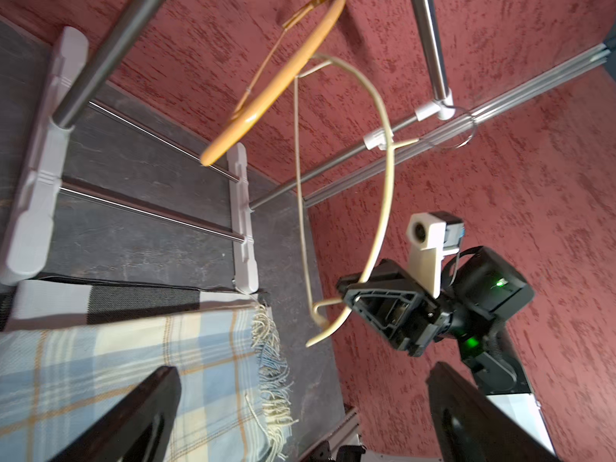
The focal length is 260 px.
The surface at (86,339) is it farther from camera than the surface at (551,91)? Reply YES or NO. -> NO
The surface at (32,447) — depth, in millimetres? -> 258 mm
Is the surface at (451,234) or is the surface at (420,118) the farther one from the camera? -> the surface at (420,118)
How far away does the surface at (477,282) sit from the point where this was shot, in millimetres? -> 316 mm
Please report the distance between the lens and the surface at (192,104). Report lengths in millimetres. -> 596 mm
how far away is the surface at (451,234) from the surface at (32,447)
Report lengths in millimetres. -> 477 mm
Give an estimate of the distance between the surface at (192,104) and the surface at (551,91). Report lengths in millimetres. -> 987 mm
